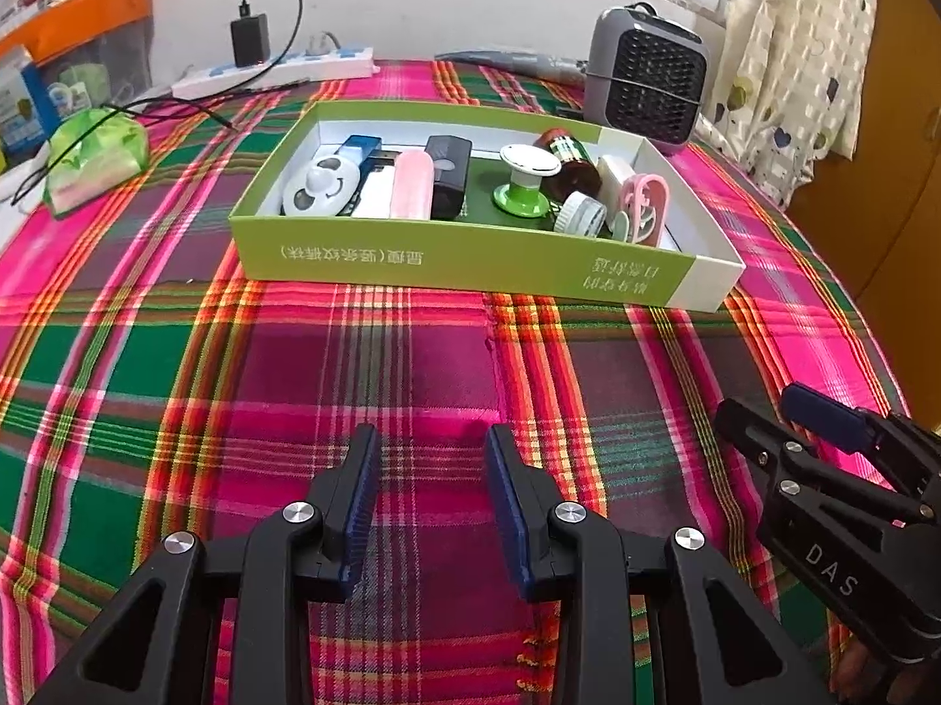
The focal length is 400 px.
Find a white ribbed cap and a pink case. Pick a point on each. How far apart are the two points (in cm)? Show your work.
White ribbed cap: pixel (581, 217), depth ≈ 18.2 cm
Pink case: pixel (413, 184), depth ≈ 16.6 cm
Offset in the image plane ≈ 8.2 cm
Depth offset = 18.2 - 16.6 = 1.6 cm
Distance = √(offset in the image plane² + depth offset²) = √(8.2² + 1.6²) = 8.4 cm
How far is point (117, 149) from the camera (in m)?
0.216
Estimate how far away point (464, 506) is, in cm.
11.7
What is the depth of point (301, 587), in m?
0.065
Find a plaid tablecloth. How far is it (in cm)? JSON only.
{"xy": [405, 359], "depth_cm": 15.1}
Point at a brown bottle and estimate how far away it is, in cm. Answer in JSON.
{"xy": [570, 160], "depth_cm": 20.7}
